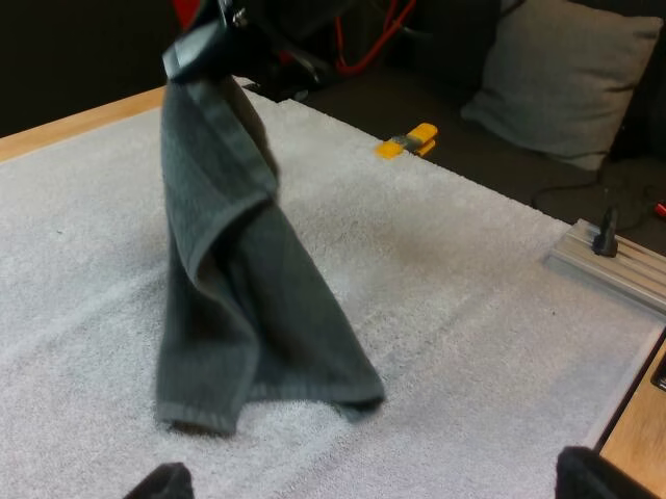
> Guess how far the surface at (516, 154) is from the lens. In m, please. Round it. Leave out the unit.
1.14
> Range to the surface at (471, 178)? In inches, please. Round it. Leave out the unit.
42
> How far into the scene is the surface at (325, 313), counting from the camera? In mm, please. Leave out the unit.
477
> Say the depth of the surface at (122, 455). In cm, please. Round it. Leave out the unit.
40
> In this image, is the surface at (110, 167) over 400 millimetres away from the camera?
Yes
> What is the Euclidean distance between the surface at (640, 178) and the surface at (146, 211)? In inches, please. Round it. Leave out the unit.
34
